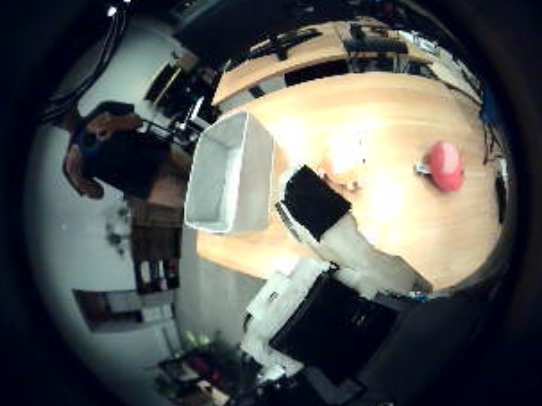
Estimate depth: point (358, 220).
31.0 cm
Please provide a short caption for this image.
A wide-angle view of a robot's workspace at a wooden table.
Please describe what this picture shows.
A fisheye view shows a robotic gripper above a light wooden table that holds a pale open bin and a rounded reddish object, with a person standing nearby and other desks in the background.
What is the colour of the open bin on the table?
The open bin is pale grey.
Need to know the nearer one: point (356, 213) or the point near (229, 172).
Point (356, 213)
